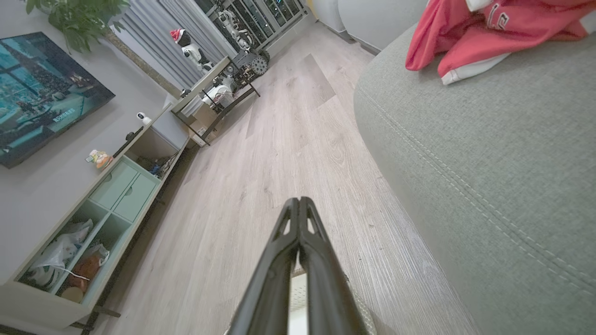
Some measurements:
- pixel <281, 151> depth from viewpoint: 4.1 feet.
- lens-to-pixel <50, 54> distance: 6.1 feet.
- camera depth of pixel <155, 90>: 9.1 feet.
- depth reading for pixel <276, 18>: 11.1 feet.
- pixel <51, 84> observed depth: 5.6 feet.
- straight-line distance pixel <51, 84> to pixel <150, 29>: 6.0 feet.
- pixel <276, 18> distance from pixel <155, 90>: 6.5 feet.
- which farther pixel <461, 236> or pixel <150, 29>: Pixel <150, 29>.
